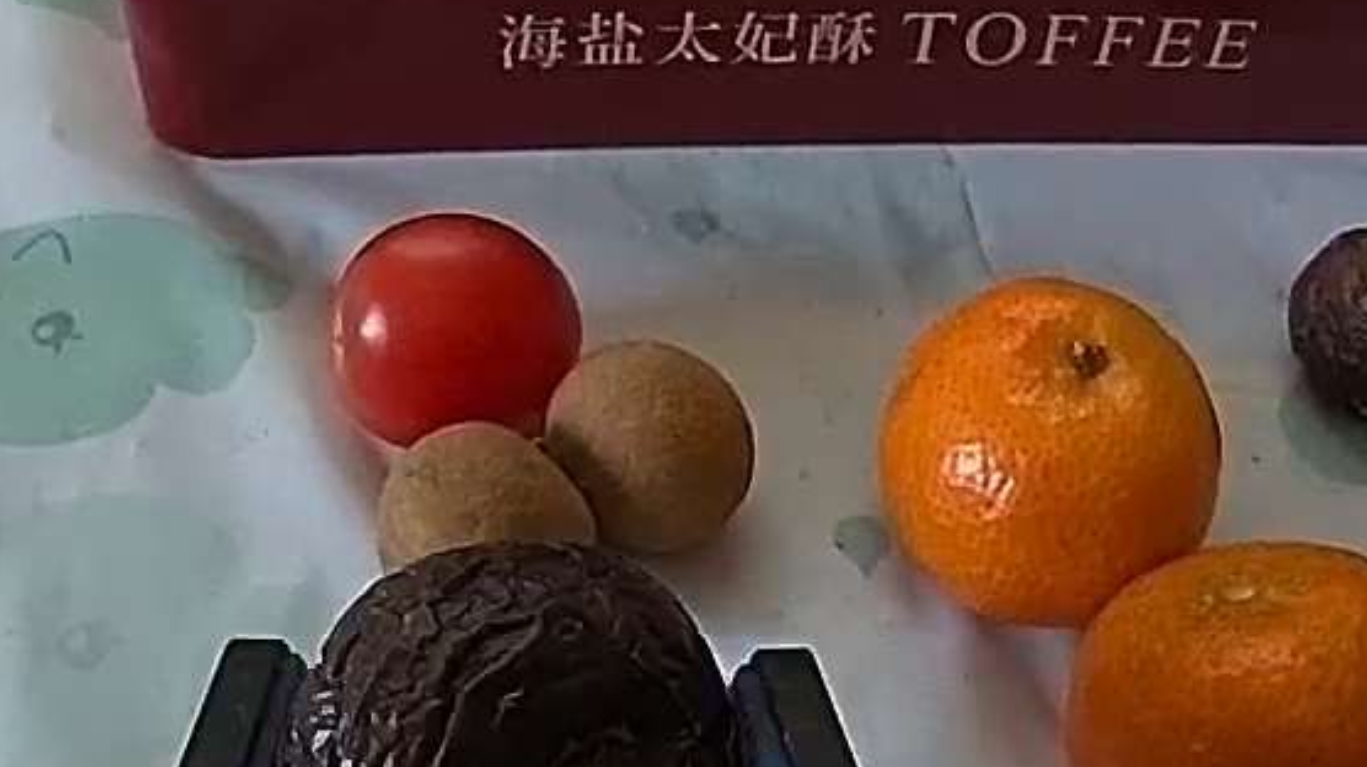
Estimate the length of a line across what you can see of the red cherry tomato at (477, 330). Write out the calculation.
Real span: about 3.0 cm
Opposite edges: (333, 330), (579, 330)
Apparent span = 579 - 333 = 246 px
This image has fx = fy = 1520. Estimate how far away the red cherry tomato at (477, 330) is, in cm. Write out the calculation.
Distance = focal length * real span / apparent span = 1520 * 3.0 / 246 = 18.5 cm
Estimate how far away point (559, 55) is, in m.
0.22
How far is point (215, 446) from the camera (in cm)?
19.5
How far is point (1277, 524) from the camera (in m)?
0.18
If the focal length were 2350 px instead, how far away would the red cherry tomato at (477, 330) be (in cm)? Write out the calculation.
Distance = focal length * real span / apparent span = 2350 * 3.0 / 246 = 28.7 cm
